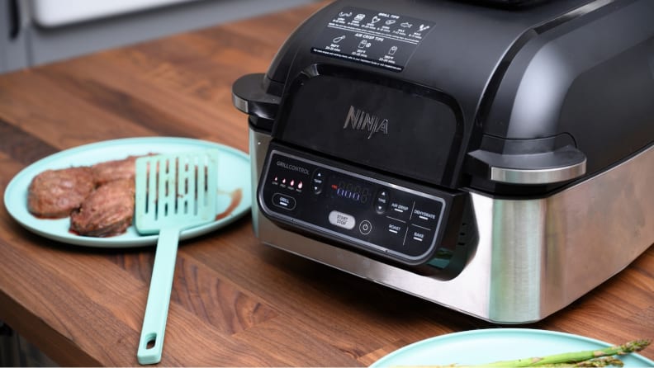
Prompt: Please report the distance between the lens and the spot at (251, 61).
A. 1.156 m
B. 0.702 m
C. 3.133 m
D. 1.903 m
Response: D

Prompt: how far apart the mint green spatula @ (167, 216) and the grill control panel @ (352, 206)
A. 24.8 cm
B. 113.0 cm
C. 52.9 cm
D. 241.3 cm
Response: A

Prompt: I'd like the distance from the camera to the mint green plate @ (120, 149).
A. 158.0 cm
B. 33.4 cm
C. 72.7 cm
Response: A

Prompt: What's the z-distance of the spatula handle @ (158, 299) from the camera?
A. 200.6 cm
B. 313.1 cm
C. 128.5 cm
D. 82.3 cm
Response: C

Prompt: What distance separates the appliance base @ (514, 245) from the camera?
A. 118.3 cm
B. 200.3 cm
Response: A

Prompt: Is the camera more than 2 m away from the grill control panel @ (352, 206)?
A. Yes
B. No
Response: B

